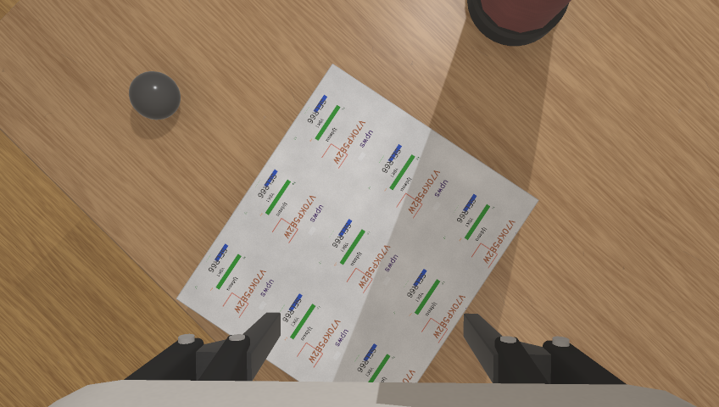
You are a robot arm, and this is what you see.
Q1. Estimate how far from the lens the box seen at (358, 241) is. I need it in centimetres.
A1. 37.0 cm.

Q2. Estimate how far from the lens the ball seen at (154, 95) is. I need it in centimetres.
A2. 38.6 cm.

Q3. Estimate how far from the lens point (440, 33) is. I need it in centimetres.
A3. 42.4 cm.

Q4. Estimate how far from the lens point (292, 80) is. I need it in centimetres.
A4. 42.6 cm.

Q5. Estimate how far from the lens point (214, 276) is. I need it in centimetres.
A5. 37.2 cm.

